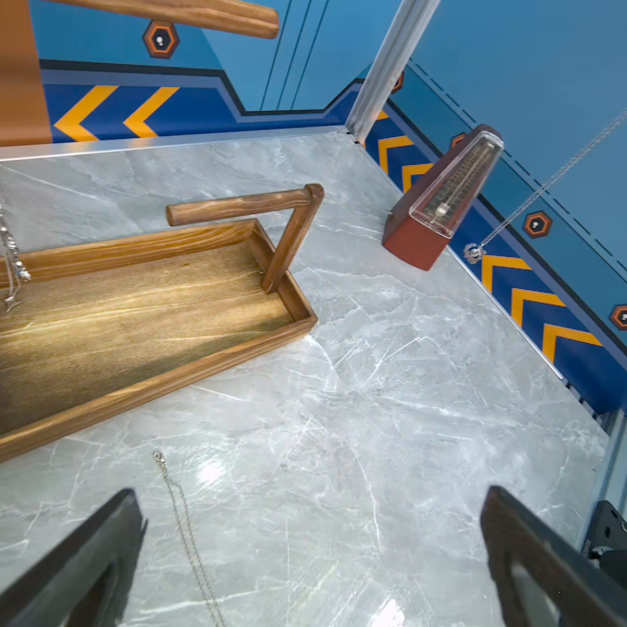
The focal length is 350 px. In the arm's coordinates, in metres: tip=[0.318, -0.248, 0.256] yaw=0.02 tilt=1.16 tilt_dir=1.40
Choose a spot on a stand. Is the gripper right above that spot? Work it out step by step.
Stand: at (142, 394)
Going straight down, the gripper lands at: (190, 565)
Error right in the picture ≈ -0.065 m
Error up in the picture ≈ 0.108 m
Picture right, in the arm's axes = (cos(yaw), sin(yaw)) = (cos(0.02), sin(0.02)) = (1.000, 0.020)
Picture up, in the arm's axes = (-sin(yaw), cos(yaw)) = (-0.020, 1.000)
Move = error right · picture right + error up · picture up = -0.065 · (1.000, 0.020) + 0.108 · (-0.020, 1.000) = (-0.067, 0.107) m
Goal = tip + move = (0.318, -0.248) + (-0.067, 0.107) = (0.251, -0.141) m
Distance to move = √((-0.067)² + 0.107²) = 0.126 m
Lined up (within 0.02 m)? 0.126 ≥ 0.02, so no
